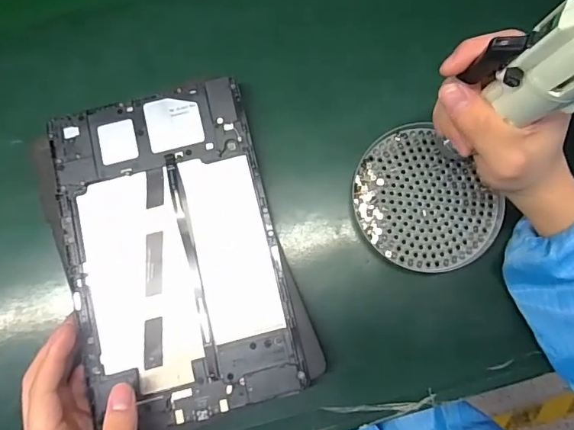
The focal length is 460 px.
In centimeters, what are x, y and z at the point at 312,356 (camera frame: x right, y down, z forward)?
(1.9, 10.1, 34.1)

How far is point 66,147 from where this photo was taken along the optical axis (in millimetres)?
364

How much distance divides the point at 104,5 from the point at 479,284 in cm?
40.0

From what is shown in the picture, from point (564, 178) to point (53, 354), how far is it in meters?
0.353

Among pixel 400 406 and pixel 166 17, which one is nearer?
pixel 400 406

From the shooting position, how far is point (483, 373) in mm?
354

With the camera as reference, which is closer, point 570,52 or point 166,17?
point 570,52

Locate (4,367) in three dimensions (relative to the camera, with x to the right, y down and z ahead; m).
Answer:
(-0.217, 0.117, 0.379)

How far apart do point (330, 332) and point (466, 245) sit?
0.407 feet

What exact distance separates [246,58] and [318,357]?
255mm

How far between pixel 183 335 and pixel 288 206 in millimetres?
125

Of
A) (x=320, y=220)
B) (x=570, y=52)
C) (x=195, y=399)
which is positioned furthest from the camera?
(x=320, y=220)

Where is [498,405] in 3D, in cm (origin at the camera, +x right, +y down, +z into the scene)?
(47.6, 42.5, 105.3)

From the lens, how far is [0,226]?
387mm

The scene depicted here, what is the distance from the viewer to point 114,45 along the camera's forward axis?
409mm

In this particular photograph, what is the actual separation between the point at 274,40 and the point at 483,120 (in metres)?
0.220

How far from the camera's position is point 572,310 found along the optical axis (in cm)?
31.1

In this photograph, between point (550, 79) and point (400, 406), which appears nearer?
point (550, 79)

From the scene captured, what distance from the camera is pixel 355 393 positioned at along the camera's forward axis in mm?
357

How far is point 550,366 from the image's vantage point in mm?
346

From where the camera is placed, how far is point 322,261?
367 mm

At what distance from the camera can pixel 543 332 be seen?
334mm

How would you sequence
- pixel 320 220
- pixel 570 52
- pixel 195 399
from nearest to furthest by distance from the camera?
pixel 570 52
pixel 195 399
pixel 320 220
